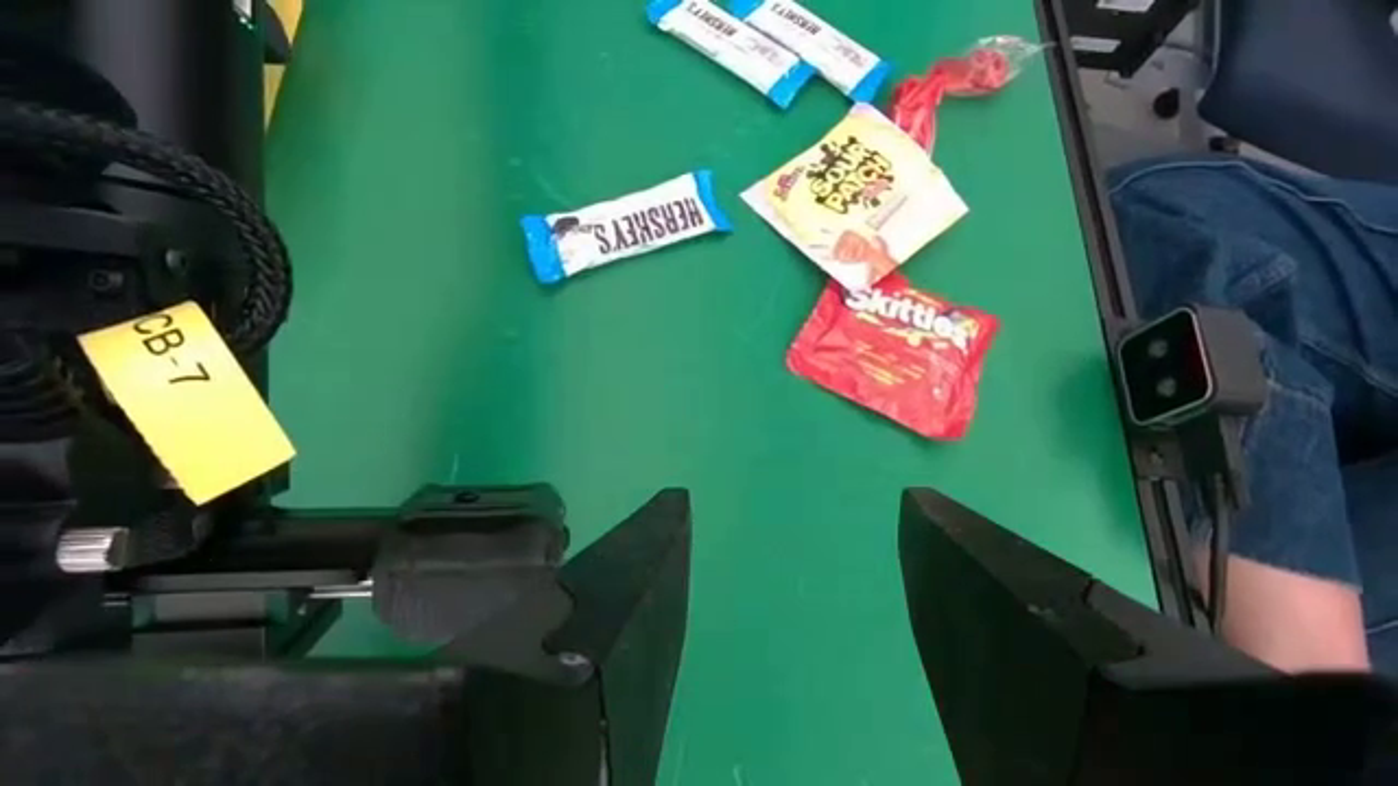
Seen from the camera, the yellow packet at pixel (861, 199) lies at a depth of 332 millimetres.
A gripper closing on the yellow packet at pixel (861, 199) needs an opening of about 79 millimetres.
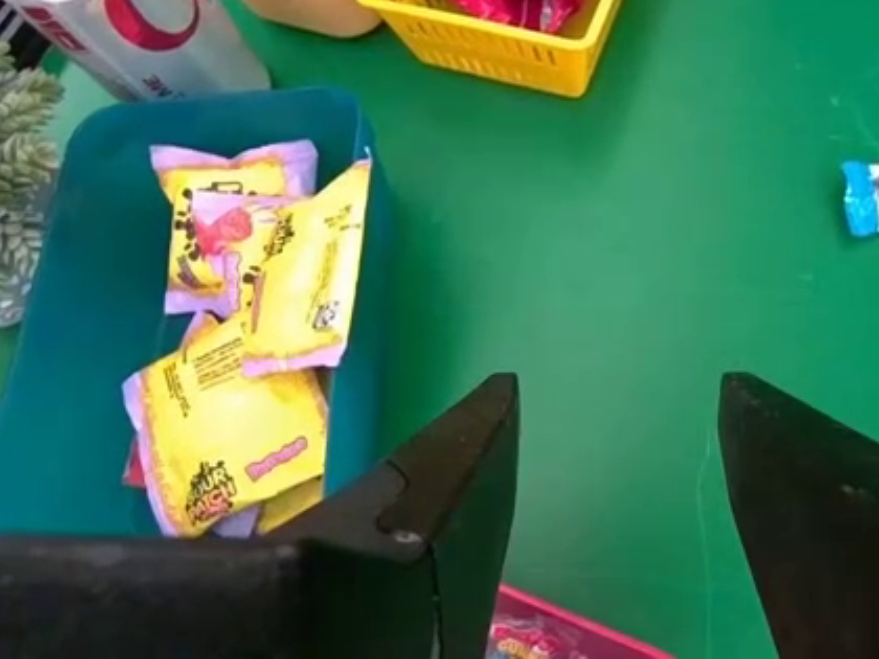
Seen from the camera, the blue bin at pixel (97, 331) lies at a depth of 282 millimetres.
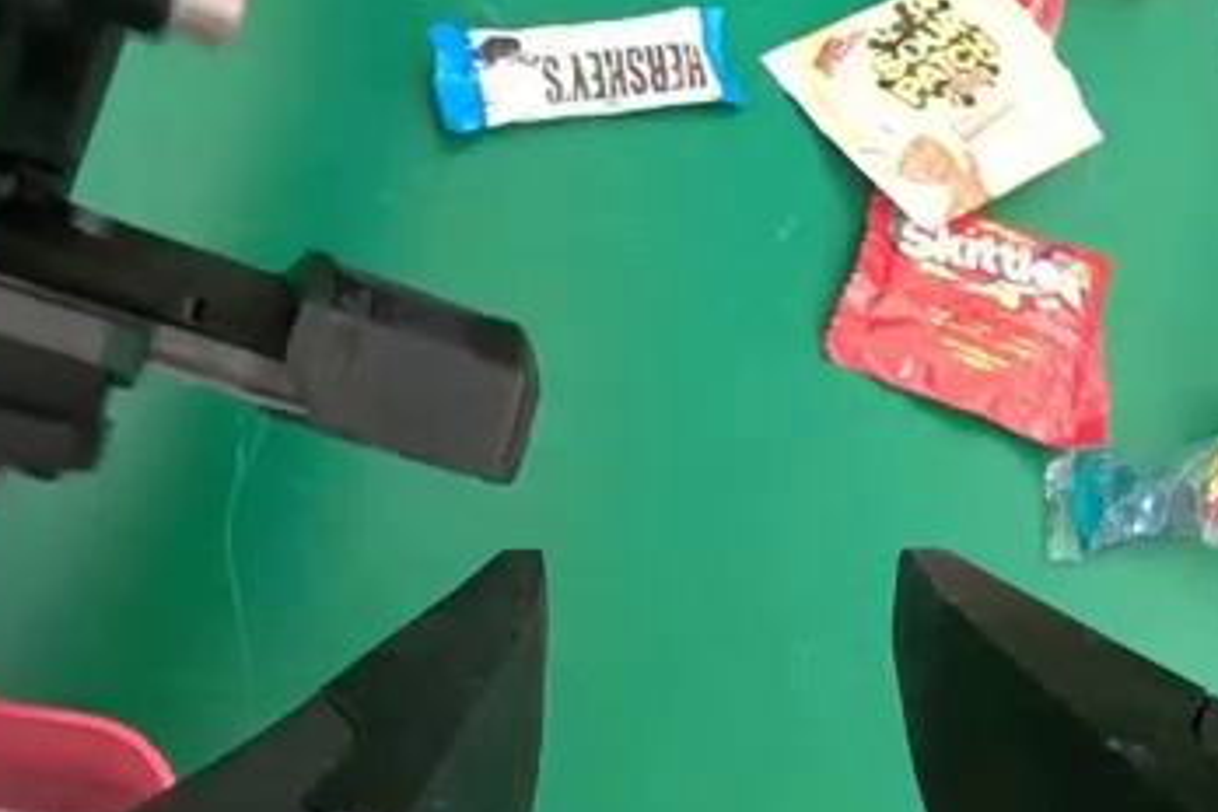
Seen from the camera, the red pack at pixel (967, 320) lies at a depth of 325 millimetres.
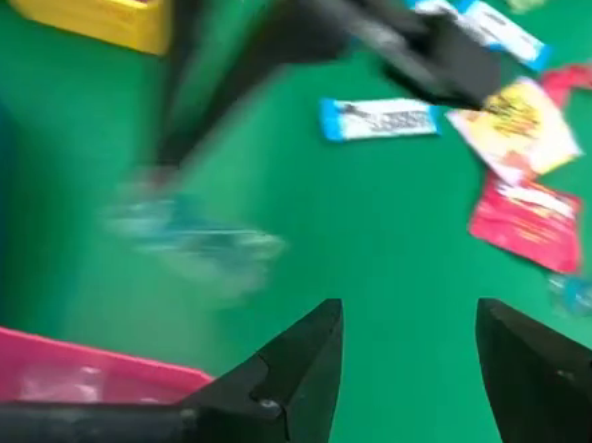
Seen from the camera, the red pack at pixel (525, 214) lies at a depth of 323 millimetres.
